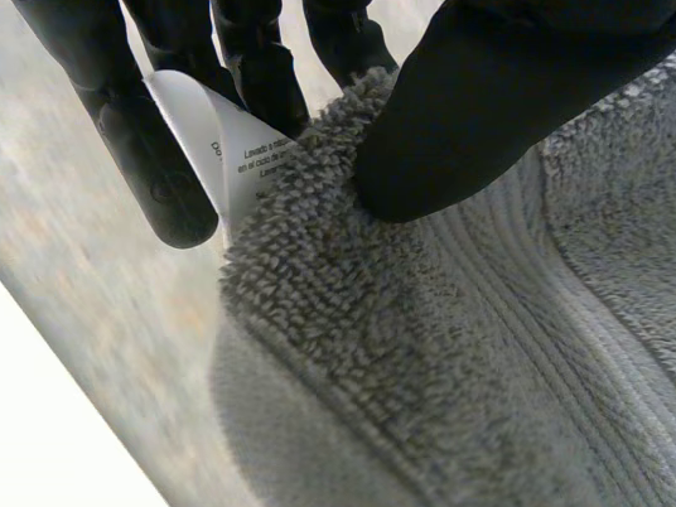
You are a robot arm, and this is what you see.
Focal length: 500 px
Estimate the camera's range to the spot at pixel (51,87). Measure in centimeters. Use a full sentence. In camera coordinates, the spot at pixel (51,87) has a depth of 64.6 cm.
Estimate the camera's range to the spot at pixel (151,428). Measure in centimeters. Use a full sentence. In camera coordinates, the spot at pixel (151,428) has a depth of 66.3 cm.
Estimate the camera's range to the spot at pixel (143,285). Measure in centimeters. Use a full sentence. In camera coordinates, the spot at pixel (143,285) has a depth of 66.1 cm.
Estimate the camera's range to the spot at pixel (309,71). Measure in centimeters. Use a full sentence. In camera coordinates, the spot at pixel (309,71) has a depth of 67.8 cm.
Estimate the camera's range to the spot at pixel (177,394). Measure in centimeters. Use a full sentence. In camera coordinates, the spot at pixel (177,394) has a depth of 66.6 cm.
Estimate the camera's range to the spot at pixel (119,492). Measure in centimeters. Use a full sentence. In camera coordinates, the spot at pixel (119,492) has a depth of 58.6 cm.
